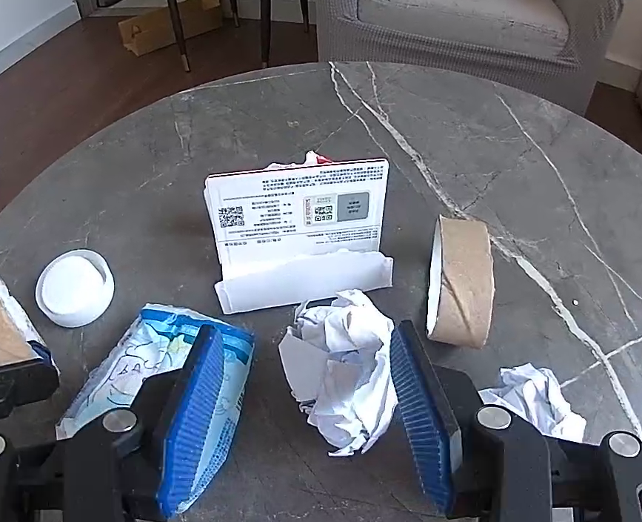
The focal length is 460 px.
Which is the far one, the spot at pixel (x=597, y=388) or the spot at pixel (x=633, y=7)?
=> I think the spot at pixel (x=633, y=7).
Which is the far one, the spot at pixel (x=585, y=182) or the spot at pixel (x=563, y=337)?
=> I think the spot at pixel (x=585, y=182).
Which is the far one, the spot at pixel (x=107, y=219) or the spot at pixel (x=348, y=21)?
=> I think the spot at pixel (x=348, y=21).
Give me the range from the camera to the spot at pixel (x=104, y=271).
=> Close to 197 mm.
